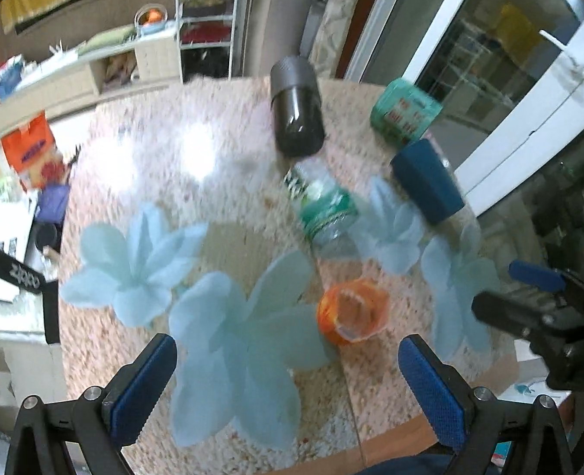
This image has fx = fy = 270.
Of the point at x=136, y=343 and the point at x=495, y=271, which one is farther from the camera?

point at x=495, y=271

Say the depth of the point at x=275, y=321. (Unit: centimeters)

27.1

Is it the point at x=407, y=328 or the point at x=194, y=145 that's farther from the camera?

point at x=194, y=145

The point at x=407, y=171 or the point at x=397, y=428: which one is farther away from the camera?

point at x=407, y=171

